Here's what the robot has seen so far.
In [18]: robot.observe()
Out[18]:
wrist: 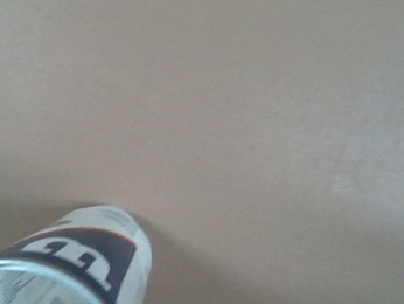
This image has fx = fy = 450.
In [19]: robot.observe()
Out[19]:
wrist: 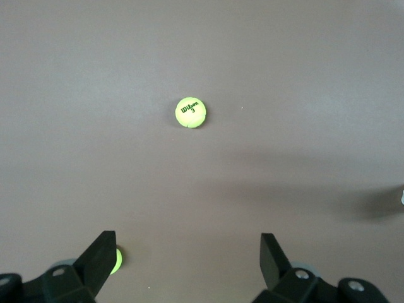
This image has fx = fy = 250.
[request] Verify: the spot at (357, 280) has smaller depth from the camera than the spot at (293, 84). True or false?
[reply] true
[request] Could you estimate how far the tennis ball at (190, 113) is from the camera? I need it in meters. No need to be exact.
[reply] approximately 0.53 m
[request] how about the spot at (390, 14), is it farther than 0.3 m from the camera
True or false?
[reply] true
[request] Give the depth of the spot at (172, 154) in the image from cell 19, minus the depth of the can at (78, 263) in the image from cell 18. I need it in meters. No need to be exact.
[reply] 0.43 m
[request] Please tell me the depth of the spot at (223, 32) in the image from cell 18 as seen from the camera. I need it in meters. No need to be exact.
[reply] approximately 0.35 m
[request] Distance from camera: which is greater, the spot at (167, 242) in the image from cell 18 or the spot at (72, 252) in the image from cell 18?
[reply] the spot at (167, 242) in the image from cell 18
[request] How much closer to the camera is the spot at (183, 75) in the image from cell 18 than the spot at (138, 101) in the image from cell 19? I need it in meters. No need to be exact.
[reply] 0.24 m
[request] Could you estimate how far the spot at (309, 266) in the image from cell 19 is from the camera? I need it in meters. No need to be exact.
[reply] approximately 0.64 m
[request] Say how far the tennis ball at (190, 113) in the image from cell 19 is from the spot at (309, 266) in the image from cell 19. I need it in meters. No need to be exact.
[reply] approximately 0.51 m
